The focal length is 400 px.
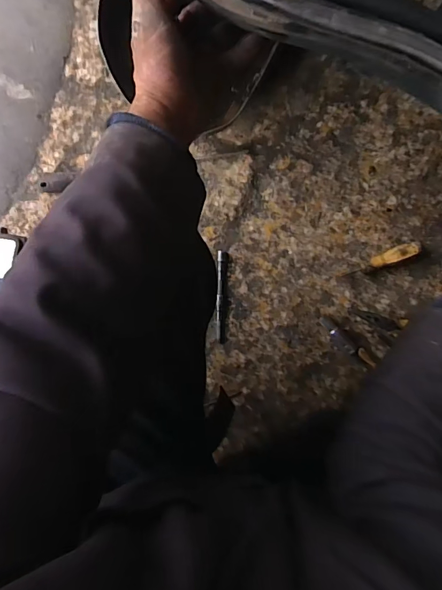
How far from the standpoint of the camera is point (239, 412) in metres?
0.702

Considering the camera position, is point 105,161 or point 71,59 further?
point 71,59

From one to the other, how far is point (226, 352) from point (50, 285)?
466mm

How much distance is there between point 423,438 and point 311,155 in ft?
1.554

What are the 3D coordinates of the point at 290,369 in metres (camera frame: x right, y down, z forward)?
(0.118, 0.126, 0.687)

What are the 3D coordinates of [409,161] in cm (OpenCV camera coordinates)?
(30.0, -21.2, 64.5)

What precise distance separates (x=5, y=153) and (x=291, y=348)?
60.0cm

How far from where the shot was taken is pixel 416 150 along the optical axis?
64.2cm

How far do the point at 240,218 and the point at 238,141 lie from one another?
4.97 inches

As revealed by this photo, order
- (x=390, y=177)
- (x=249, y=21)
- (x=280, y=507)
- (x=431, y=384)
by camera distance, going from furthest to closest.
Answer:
(x=390, y=177) > (x=431, y=384) > (x=249, y=21) > (x=280, y=507)

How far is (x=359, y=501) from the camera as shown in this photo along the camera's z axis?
1.020ft

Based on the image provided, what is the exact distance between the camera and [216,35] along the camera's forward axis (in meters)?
0.379

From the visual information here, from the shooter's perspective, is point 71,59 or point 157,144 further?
point 71,59

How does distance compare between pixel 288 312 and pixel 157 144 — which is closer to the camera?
pixel 157 144

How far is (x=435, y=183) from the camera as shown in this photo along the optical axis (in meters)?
0.648

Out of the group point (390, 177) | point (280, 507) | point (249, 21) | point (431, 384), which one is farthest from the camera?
point (390, 177)

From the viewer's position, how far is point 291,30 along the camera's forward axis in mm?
319

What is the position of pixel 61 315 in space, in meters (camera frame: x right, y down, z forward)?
(-0.101, 0.013, 0.256)

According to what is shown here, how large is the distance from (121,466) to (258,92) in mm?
592

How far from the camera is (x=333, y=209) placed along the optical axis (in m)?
0.662

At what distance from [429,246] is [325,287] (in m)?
0.177

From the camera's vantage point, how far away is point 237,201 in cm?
67.8

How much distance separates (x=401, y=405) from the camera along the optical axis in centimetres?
35.6
